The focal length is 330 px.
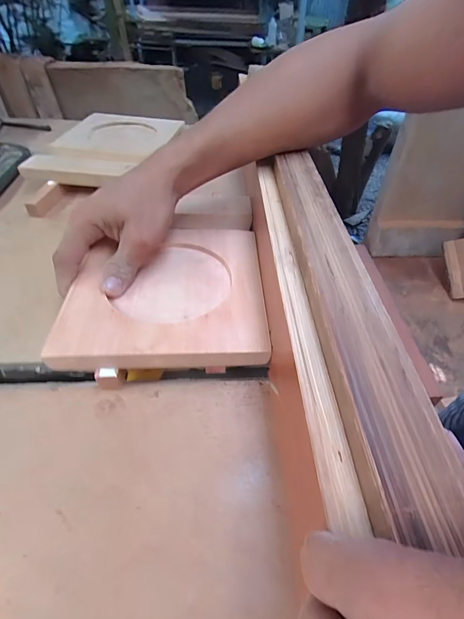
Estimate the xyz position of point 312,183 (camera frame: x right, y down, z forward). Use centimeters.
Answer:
(7.3, -11.1, 29.5)

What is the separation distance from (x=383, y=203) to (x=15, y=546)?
77.02 inches

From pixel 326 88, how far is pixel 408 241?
1.844 m

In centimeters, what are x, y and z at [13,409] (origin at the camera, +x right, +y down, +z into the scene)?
(-16.4, 7.6, 25.1)

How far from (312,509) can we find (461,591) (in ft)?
0.464

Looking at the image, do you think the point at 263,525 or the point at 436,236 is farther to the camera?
the point at 436,236

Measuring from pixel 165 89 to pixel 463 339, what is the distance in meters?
1.670

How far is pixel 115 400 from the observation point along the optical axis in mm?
258

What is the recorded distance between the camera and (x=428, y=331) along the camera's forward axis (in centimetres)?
153.7

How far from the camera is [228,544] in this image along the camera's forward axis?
187mm

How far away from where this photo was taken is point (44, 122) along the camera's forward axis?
2.231 feet

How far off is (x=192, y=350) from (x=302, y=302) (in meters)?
0.092

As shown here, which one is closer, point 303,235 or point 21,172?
point 303,235

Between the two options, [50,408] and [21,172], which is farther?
[21,172]

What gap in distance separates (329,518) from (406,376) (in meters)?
0.074

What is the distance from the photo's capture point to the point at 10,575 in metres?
0.180

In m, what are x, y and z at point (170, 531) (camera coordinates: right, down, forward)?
(-0.037, 0.135, 0.192)

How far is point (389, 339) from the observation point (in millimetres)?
165

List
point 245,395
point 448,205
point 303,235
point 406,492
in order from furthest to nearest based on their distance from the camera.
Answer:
point 448,205
point 245,395
point 303,235
point 406,492

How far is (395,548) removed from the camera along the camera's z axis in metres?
0.085

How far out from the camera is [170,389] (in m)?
0.267

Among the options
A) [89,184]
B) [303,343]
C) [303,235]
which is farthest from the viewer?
[89,184]

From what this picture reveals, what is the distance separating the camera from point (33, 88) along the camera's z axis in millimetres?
1370
